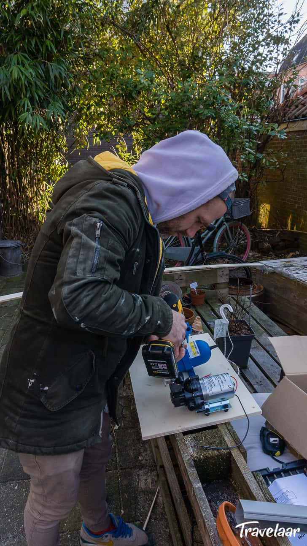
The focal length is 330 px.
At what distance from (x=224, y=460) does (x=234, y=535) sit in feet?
1.27

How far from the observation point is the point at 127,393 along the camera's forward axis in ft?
8.59

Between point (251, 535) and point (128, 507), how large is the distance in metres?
0.95

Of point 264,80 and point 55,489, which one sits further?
point 264,80

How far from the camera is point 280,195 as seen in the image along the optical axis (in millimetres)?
6992

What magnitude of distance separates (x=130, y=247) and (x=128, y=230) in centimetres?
9

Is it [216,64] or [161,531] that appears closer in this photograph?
[161,531]

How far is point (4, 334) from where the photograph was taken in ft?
11.2

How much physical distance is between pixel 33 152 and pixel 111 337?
540 centimetres

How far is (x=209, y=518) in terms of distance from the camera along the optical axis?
3.54ft

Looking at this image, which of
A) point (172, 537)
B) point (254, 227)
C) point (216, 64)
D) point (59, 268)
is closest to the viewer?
point (59, 268)

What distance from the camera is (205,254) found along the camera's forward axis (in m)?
4.53

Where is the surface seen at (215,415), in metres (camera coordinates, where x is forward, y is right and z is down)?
(1.50, 0.29, 0.66)

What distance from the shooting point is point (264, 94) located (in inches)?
214

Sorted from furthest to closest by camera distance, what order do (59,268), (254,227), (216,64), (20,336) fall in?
1. (254,227)
2. (216,64)
3. (20,336)
4. (59,268)

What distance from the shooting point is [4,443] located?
109 centimetres

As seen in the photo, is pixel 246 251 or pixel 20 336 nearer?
pixel 20 336

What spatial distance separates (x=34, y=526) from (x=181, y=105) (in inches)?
190

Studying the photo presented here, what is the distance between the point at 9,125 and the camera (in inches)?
201

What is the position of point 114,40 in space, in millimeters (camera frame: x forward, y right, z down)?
(5078, -608, -3616)

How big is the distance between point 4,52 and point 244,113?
3.55m

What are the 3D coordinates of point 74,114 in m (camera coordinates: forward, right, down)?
(5.38, -1.30, -2.61)

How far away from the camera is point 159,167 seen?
45.3 inches
